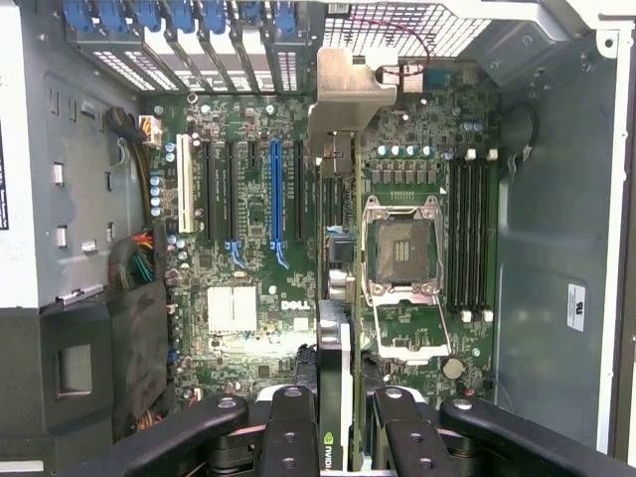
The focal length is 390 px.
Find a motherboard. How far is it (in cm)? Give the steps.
Position in the image: (252, 213)
Edge pixels: (167, 236), (493, 234)
Size in the image = sqrt((493 - 167)^2 + (236 - 234)^2) = 326 px
Actual size: about 30.2 cm
Depth = focal length * actual size / size in the image = 390 * 30.2 / 326 = 36.1 cm
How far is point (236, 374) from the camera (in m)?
0.37
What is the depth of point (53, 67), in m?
0.23
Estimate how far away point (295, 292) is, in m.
0.37
